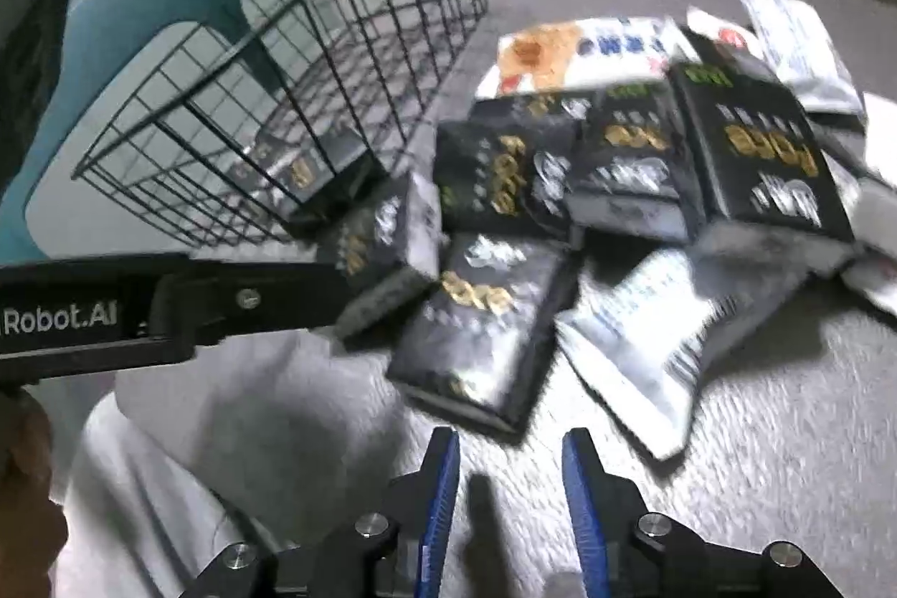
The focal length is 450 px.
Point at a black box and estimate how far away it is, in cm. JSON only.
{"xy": [472, 354], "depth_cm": 14.2}
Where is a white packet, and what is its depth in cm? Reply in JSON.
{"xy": [803, 57], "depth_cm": 16.1}
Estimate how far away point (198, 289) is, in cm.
9.2
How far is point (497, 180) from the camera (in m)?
0.162
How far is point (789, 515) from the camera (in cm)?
11.2
